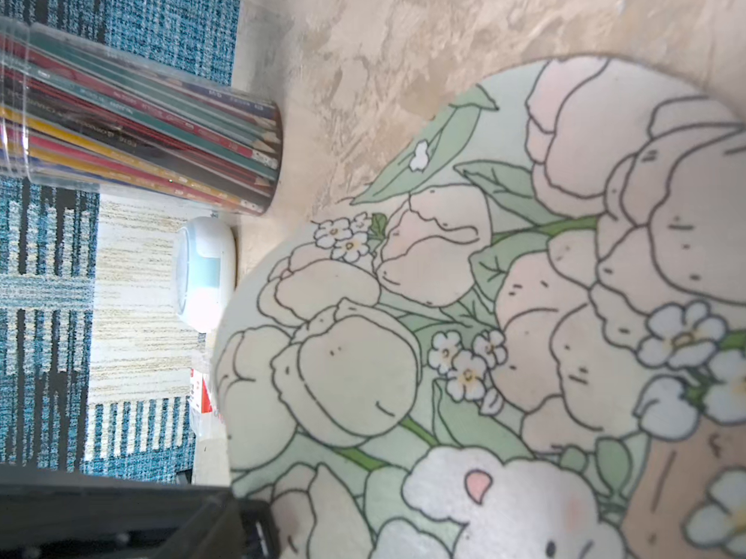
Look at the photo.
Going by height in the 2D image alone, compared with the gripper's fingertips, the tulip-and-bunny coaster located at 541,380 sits higher.
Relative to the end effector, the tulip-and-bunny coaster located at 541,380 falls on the right.
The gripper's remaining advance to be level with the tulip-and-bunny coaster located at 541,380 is 2 centimetres.
